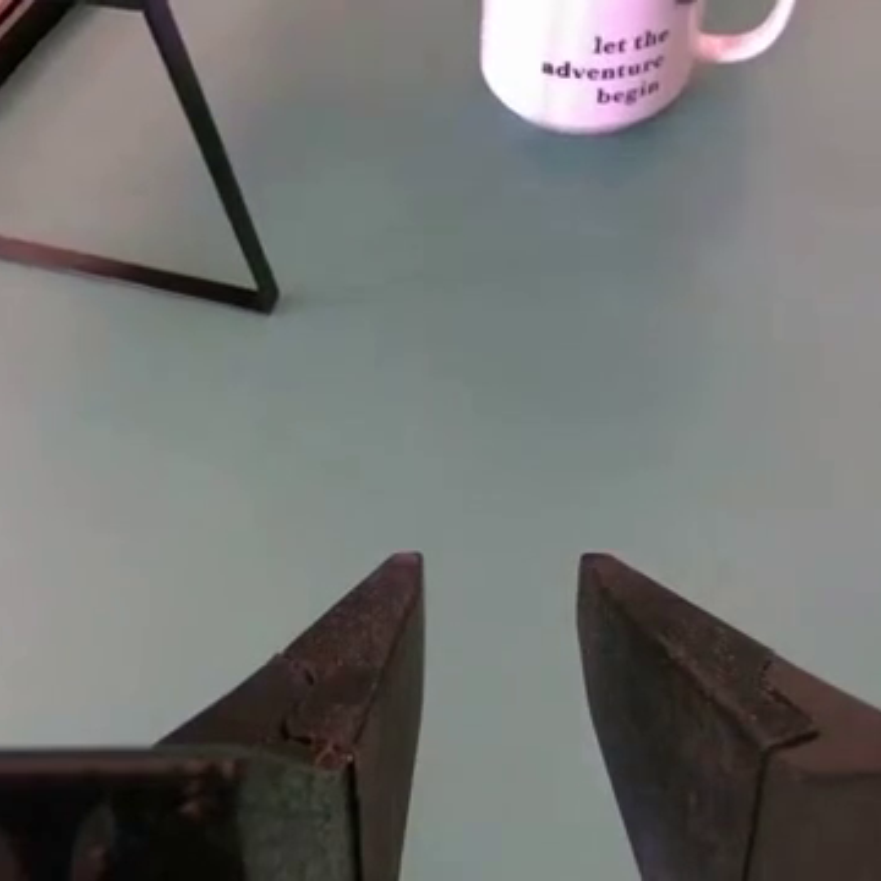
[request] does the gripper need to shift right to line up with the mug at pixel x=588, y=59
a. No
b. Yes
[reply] b
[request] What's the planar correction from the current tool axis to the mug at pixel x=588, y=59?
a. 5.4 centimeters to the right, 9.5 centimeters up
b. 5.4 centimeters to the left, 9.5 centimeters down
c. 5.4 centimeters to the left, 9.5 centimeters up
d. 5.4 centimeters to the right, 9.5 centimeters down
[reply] a
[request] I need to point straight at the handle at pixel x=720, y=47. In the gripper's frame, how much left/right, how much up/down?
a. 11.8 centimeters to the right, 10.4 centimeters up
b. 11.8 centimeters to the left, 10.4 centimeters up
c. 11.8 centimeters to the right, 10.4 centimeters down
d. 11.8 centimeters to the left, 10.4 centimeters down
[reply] a
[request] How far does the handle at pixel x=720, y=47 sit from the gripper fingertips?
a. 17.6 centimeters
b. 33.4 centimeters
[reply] b
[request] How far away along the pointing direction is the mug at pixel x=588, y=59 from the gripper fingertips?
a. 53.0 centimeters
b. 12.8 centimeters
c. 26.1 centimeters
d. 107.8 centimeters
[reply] c
